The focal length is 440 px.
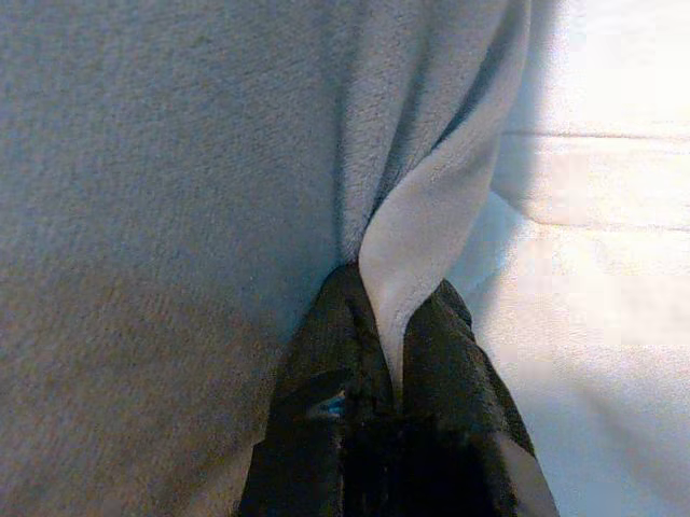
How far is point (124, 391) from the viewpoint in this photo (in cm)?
6.1

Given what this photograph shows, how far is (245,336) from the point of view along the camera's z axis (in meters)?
0.07

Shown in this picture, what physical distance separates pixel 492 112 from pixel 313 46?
0.04 meters

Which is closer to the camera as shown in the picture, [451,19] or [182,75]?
[182,75]

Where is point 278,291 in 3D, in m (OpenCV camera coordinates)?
(-0.012, 0.006, 0.078)

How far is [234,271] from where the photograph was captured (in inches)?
2.70

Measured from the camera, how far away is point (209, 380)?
7.0cm

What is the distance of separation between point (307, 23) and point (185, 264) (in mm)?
39

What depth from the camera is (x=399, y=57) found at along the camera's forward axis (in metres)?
0.07

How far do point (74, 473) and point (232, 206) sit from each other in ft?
0.14

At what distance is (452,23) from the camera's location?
0.252ft

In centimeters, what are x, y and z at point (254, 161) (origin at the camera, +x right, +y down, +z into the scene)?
(-1.3, -1.4, 6.5)

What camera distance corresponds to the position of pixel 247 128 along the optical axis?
0.06 m

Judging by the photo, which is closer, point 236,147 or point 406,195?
point 236,147

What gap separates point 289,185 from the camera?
0.07 m

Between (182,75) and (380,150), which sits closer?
(182,75)

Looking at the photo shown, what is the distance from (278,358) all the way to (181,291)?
27 mm

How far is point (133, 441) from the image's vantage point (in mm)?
62

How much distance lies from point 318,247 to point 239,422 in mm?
34

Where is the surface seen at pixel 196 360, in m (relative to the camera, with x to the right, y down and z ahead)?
(-0.023, 0.016, 0.068)

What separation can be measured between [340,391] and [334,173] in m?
0.04
